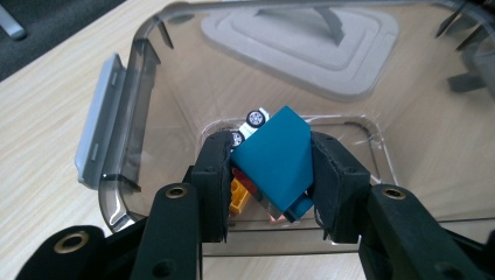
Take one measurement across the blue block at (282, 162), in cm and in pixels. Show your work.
Actual size ≈ 3.4 cm
Opposite edges: (255, 131), (306, 189)
Size in pixels = √((306 − 255)² + (189 − 131)²) = 77 px
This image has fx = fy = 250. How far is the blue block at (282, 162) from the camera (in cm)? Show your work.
Depth = focal length × actual size / size in pixels = 250 × 3.4 / 77 = 11.0 cm
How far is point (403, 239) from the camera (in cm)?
5.4
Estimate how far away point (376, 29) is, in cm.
20.0
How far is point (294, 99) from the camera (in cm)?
29.4
